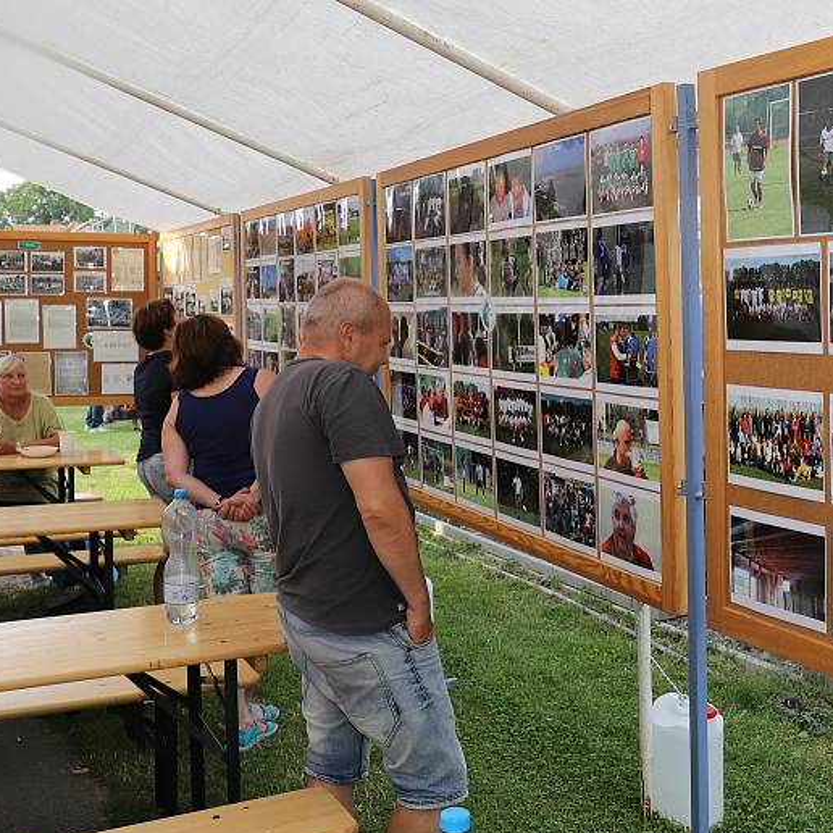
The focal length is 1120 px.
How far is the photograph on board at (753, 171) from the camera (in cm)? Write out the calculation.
Opposite edges: (756, 89), (759, 239)
True size ≈ 30.6 cm
Apparent size = √((759 - 756)² + (239 - 89)²) = 150 px
Distance from the camera = focal length × true size / apparent size = 1120 × 30.6 / 150 = 228.5 cm
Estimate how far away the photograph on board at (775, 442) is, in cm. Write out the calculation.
Opposite edges: (776, 389), (776, 493)
True size ≈ 21.5 cm
Apparent size = 493 - 389 = 104 px
Distance from the camera = focal length × true size / apparent size = 1120 × 21.5 / 104 = 231.5 cm
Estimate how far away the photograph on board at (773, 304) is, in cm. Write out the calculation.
Opposite edges: (773, 245), (773, 350)
True size ≈ 21.5 cm
Apparent size = 350 - 245 = 105 px
Distance from the camera = focal length × true size / apparent size = 1120 × 21.5 / 105 = 229.3 cm
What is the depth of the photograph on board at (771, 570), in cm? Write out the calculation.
Opposite edges: (731, 509), (824, 630)
True size ≈ 32.3 cm
Apparent size = √((824 - 731)² + (630 - 509)²) = 153 px
Distance from the camera = focal length × true size / apparent size = 1120 × 32.3 / 153 = 236.4 cm
